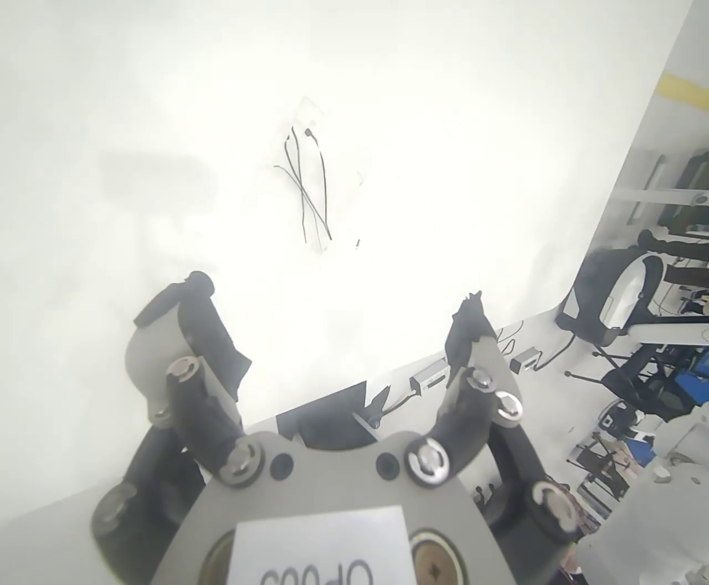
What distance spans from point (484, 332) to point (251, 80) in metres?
0.228

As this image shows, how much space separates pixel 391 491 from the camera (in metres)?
0.055

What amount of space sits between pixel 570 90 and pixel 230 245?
0.457 m

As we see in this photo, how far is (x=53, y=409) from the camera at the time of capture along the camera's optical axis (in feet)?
0.690

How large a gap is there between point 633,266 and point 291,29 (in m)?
2.524

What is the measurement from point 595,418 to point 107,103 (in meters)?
5.972

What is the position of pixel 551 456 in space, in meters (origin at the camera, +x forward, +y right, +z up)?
(3.722, 3.186, -2.508)

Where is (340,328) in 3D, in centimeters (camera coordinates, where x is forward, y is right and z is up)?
(31.1, 0.0, -4.8)

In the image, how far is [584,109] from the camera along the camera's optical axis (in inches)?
13.35

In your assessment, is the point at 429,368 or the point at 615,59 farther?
the point at 429,368

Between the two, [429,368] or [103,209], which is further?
[429,368]

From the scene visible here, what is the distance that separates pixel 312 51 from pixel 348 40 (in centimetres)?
3.2

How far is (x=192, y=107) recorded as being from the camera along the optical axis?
0.573ft

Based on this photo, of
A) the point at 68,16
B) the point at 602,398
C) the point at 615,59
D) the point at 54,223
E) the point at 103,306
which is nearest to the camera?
the point at 68,16

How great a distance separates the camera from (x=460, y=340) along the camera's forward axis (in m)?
0.105

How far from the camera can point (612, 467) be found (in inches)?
150.72

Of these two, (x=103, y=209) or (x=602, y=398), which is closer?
(x=103, y=209)

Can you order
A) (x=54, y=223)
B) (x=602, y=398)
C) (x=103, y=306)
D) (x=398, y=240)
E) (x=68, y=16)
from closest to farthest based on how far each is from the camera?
1. (x=68, y=16)
2. (x=54, y=223)
3. (x=103, y=306)
4. (x=398, y=240)
5. (x=602, y=398)

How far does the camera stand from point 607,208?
1.741m

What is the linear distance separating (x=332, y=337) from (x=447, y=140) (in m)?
0.261

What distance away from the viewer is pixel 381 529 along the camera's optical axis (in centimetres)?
4.9

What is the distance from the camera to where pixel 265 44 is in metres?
0.178

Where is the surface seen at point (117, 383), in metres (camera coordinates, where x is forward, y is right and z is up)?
(0.224, -0.203, -0.085)
